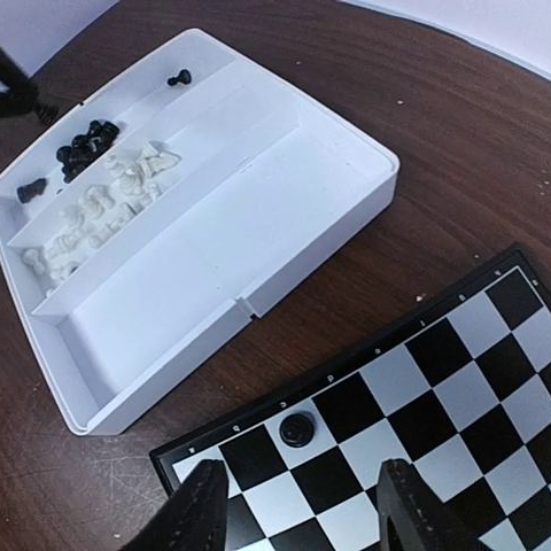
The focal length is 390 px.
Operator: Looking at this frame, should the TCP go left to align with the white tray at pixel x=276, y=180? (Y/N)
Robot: Y
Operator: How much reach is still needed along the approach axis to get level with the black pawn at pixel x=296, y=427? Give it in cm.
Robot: Looks like 9.3 centimeters.
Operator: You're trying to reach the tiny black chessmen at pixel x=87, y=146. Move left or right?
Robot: The tiny black chessmen at pixel x=87, y=146? left.
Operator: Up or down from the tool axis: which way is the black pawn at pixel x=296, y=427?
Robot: To aim directly at the black pawn at pixel x=296, y=427, the end effector must shift, in its own frame, down.
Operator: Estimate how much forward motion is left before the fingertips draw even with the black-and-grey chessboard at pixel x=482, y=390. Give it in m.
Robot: 0.098 meters in the pointing direction.
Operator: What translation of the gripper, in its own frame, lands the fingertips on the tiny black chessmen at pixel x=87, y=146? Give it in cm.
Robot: Measured from the fingertips in the gripper's own frame, the tiny black chessmen at pixel x=87, y=146 lies 20.5 centimeters to the left, 6.8 centimeters up and 28.5 centimeters forward.
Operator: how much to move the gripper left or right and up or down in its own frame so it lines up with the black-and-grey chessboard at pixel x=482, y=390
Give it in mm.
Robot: Shift 108 millimeters to the right and 60 millimeters down.
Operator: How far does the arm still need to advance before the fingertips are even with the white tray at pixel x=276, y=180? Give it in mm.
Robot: Approximately 233 millimeters.
